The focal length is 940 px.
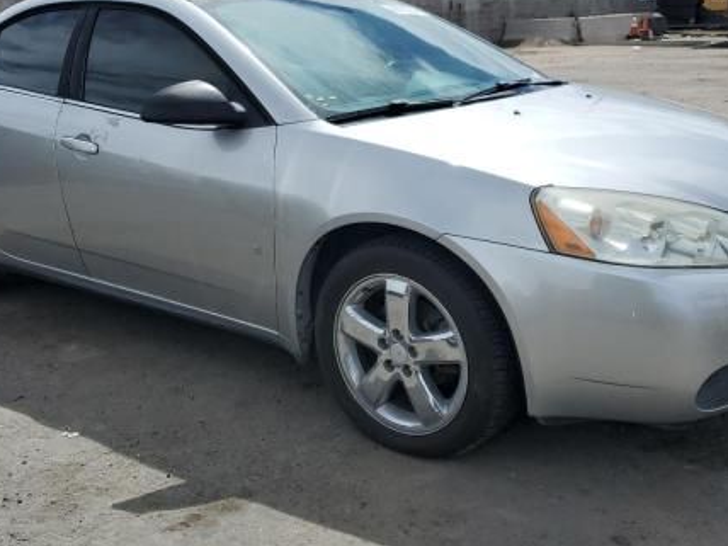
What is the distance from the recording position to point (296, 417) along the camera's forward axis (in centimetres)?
346

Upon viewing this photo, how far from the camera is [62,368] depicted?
4.03m

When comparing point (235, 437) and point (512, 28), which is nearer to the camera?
point (235, 437)

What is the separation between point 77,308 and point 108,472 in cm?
178

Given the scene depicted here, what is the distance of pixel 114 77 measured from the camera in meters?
3.83

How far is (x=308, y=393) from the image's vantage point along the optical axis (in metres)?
3.65

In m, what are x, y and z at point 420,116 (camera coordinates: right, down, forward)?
(0.19, -0.53, 3.20)

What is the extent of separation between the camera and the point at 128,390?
149 inches

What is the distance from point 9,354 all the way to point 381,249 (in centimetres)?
211

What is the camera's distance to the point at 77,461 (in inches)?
127

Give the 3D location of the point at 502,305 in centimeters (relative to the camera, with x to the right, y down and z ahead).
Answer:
(40, 9, 272)

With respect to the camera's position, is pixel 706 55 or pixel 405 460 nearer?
pixel 405 460

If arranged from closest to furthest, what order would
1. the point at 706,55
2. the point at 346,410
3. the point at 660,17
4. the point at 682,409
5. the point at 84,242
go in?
1. the point at 682,409
2. the point at 346,410
3. the point at 84,242
4. the point at 706,55
5. the point at 660,17

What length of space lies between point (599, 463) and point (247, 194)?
1.47 meters

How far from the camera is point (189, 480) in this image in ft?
10.1

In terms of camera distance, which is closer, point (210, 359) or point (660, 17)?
point (210, 359)

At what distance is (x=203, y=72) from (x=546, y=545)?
2.05 m

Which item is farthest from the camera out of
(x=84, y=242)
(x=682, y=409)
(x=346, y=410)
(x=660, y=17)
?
(x=660, y=17)

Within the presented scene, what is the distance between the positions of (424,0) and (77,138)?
975 inches

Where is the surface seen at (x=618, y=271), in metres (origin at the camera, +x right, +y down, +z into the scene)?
(0.70, 0.00, 2.57)

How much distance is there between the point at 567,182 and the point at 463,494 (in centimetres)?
98

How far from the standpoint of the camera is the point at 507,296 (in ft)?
8.84

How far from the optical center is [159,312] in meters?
4.16
